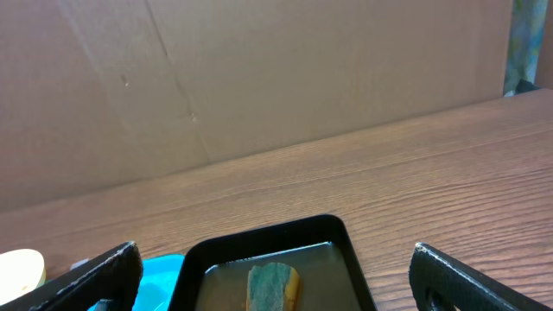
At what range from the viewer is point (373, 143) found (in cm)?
54.7

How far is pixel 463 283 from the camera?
0.226 ft

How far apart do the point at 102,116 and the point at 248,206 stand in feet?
1.266

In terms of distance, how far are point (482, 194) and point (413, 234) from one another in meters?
0.116

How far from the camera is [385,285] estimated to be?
0.908 feet

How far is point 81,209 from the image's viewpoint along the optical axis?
0.599 m

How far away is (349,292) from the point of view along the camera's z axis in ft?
0.900

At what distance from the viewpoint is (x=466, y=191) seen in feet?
1.202

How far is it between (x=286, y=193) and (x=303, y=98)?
8.58 inches

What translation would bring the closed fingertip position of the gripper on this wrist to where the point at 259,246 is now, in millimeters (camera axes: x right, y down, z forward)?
(-17, 78, 246)

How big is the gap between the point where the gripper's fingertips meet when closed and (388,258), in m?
0.256

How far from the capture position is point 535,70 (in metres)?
0.593

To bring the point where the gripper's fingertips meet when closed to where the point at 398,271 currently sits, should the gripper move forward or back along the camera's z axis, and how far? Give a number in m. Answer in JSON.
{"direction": "forward", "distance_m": 0.192}

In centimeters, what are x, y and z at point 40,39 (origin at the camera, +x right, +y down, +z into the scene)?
(-43.7, -21.5, 51.9)

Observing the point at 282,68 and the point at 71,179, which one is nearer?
the point at 282,68

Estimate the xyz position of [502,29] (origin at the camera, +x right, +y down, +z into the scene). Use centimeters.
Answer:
(43.7, -23.9, 53.1)

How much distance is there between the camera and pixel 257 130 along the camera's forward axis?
613mm

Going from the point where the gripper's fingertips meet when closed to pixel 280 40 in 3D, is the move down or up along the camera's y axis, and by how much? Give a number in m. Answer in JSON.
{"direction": "up", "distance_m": 0.252}

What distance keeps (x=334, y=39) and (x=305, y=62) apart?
0.227 ft

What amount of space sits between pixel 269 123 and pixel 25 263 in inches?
18.21

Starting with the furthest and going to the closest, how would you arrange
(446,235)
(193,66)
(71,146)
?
(71,146) → (193,66) → (446,235)

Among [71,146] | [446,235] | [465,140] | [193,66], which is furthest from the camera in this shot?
[71,146]

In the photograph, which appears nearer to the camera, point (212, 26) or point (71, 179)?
point (212, 26)

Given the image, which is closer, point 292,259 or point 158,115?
point 292,259

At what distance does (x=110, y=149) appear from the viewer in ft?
2.058

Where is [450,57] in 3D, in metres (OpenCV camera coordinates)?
(0.352, -0.193, 0.553)

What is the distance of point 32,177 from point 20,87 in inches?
8.91
